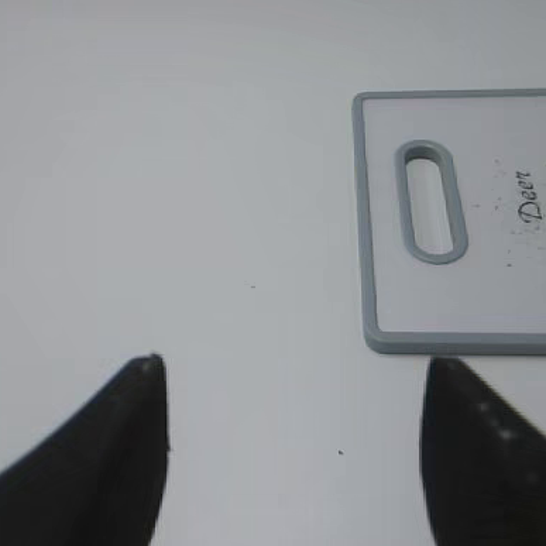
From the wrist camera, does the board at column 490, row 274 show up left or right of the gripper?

right

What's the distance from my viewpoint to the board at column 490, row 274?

16.8 in

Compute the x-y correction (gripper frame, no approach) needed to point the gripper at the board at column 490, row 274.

4.9 in right, 4.2 in down

